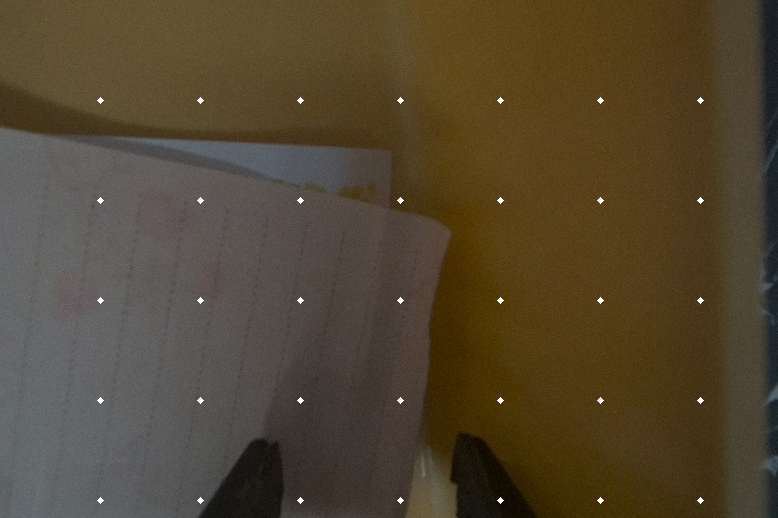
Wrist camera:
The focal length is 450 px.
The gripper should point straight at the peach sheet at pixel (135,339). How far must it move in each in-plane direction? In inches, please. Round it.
2 in to the left, 1 in up.

